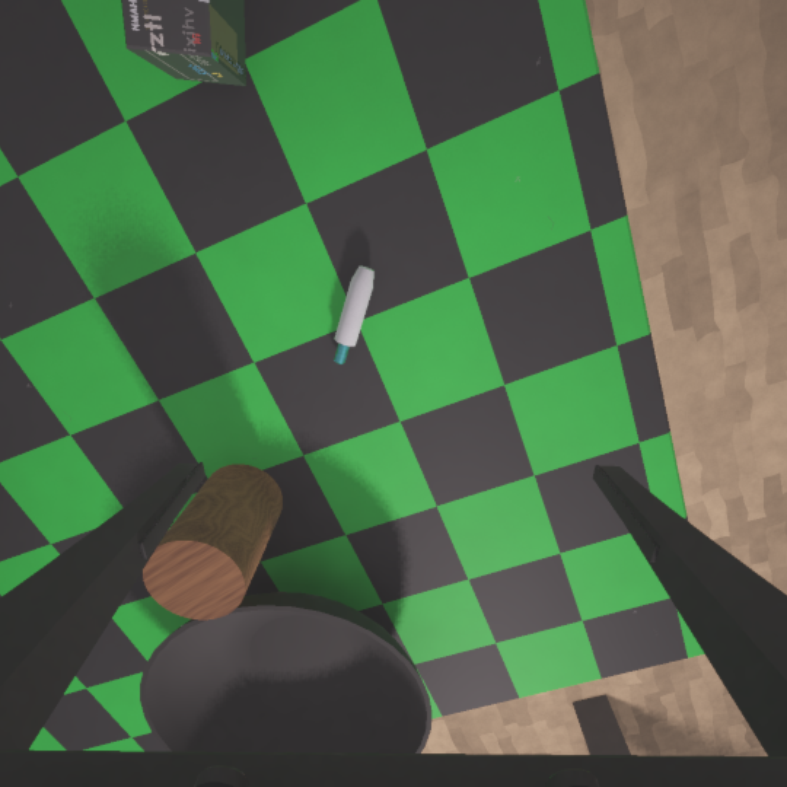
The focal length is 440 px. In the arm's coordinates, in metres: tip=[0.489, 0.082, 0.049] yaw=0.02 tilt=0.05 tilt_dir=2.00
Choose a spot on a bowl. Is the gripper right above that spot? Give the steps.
Bowl: pixel (284, 682)
Spot straight below the gripper: (403, 348)
Error right in the image ≈ -0.078 m
Error up in the image ≈ -0.235 m
Image right, in the arm's axes = (cos(yaw), sin(yaw)) = (cos(0.02), sin(0.02)) = (1.000, 0.020)
Image up, in the arm's axes = (-sin(yaw), cos(yaw)) = (-0.020, 1.000)
Move = error right × image right + error up × image up = -0.078 × (1.000, 0.020) + (-0.235) × (-0.020, 1.000) = (-0.073, -0.237) m
New position = tip + move = (0.489, 0.082) + (-0.073, -0.237) = (0.416, -0.155) m
Distance to move = √((-0.073)² + (-0.237)²) = 0.248 m
Lined up (within 0.02 m)? 0.248 ≥ 0.02, so no
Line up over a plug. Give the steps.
Plug: pixel (353, 312)
Spot straight below the gripper: (403, 348)
Error right in the image ≈ -0.023 m
Error up in the image ≈ 0.019 m
Image right, in the arm's axes = (cos(yaw), sin(yaw)) = (cos(0.02), sin(0.02)) = (1.000, 0.020)
Image up, in the arm's axes = (-sin(yaw), cos(yaw)) = (-0.020, 1.000)
Move = error right × image right + error up × image up = -0.023 × (1.000, 0.020) + 0.019 × (-0.020, 1.000) = (-0.023, 0.019) m
New position = tip + move = (0.489, 0.082) + (-0.023, 0.019) = (0.466, 0.101) m
Distance to move = √((-0.023)² + 0.019²) = 0.030 m
Lined up before the move (within 0.02 m)? 0.030 ≥ 0.02, so no
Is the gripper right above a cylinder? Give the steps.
Cylinder: pixel (214, 544)
Spot straight below the gripper: (403, 348)
Error right in the image ≈ -0.078 m
Error up in the image ≈ -0.070 m
Image right, in the arm's axes = (cos(yaw), sin(yaw)) = (cos(0.02), sin(0.02)) = (1.000, 0.020)
Image up, in the arm's axes = (-sin(yaw), cos(yaw)) = (-0.020, 1.000)
Move = error right × image right + error up × image up = -0.078 × (1.000, 0.020) + (-0.070) × (-0.020, 1.000) = (-0.077, -0.072) m
New position = tip + move = (0.489, 0.082) + (-0.077, -0.072) = (0.412, 0.010) m
Distance to move = √((-0.077)² + (-0.072)²) = 0.105 m
Lined up (within 0.02 m)? 0.105 ≥ 0.02, so no
